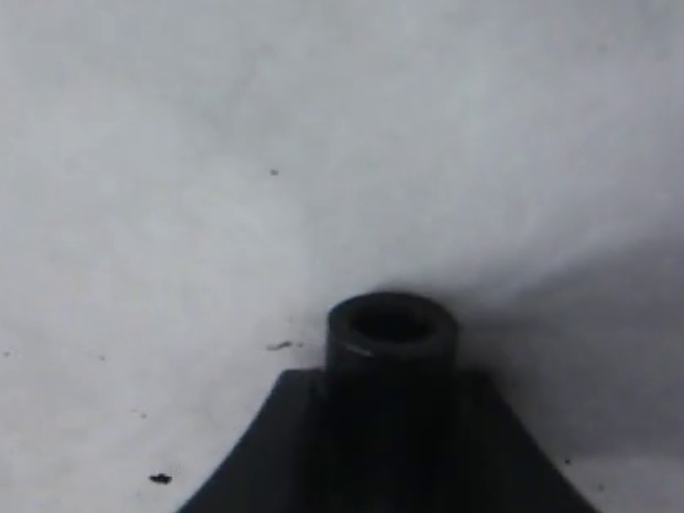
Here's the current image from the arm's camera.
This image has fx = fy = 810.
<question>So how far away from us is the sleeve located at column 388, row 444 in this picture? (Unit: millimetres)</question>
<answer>~104 mm.</answer>
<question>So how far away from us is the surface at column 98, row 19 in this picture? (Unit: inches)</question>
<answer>~4.5 in.</answer>
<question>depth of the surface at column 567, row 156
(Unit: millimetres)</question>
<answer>~98 mm.</answer>
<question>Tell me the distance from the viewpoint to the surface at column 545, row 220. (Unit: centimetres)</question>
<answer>~10.2 cm.</answer>
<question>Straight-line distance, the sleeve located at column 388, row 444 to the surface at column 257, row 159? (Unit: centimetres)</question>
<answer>~4.2 cm.</answer>
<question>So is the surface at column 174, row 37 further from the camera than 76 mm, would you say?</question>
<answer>Yes.</answer>
